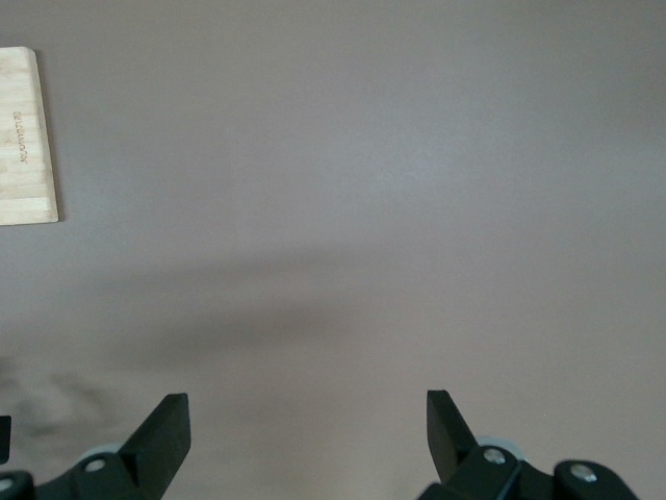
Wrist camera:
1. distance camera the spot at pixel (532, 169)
0.561 metres
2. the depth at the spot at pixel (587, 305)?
0.583 metres
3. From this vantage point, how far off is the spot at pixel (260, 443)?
0.621 metres
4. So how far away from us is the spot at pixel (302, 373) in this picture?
0.605 metres
